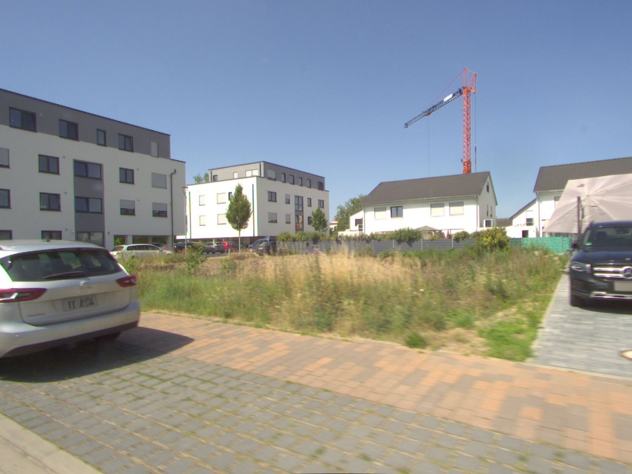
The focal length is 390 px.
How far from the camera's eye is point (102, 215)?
35.2 metres

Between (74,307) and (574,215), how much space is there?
14.6 metres

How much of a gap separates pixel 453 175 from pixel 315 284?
46.1 m

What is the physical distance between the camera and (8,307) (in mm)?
4203

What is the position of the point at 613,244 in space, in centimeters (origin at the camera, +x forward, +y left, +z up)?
(845, -677, -16)

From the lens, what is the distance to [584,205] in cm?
1279

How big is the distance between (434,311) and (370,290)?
42.5 inches

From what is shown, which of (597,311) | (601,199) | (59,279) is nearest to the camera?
(59,279)

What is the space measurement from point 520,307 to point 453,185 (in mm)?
40904

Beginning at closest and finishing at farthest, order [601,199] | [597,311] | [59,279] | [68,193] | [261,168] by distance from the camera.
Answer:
[59,279]
[597,311]
[601,199]
[68,193]
[261,168]

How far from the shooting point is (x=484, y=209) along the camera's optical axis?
4416cm

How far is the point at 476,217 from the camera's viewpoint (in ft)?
135

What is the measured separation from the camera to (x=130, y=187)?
123 ft

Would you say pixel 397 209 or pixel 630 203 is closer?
pixel 630 203

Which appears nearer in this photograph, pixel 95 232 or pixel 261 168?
pixel 95 232

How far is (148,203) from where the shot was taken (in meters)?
39.1

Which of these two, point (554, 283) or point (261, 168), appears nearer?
point (554, 283)

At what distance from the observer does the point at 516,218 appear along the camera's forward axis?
61.5 metres

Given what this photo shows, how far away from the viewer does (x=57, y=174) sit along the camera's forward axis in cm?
3233

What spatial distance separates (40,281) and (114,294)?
31.4 inches

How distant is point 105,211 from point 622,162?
4997 centimetres

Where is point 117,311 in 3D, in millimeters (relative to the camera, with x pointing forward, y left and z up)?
(5019, 2487, -901)

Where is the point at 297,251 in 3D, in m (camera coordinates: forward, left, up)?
(37.96, 1.78, -1.39)
